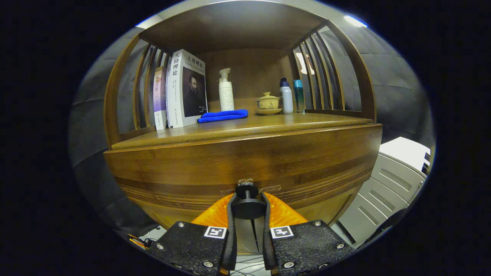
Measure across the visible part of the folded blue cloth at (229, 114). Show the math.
Actual span ≈ 13.4 cm
Opposite edges: (199, 118), (248, 113)
Span in the image = √((248 - 199)² + (118 - 113)²) = 49 px
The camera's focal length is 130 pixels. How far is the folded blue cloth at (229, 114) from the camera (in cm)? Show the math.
Depth = focal length × actual span / span in the image = 130 × 13.4 / 49 = 35.6 cm
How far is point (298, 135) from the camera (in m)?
0.13
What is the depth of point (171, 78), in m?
0.23
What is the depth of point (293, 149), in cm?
13.7
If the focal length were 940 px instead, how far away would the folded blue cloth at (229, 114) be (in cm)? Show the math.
Depth = focal length × actual span / span in the image = 940 × 13.4 / 49 = 257.1 cm
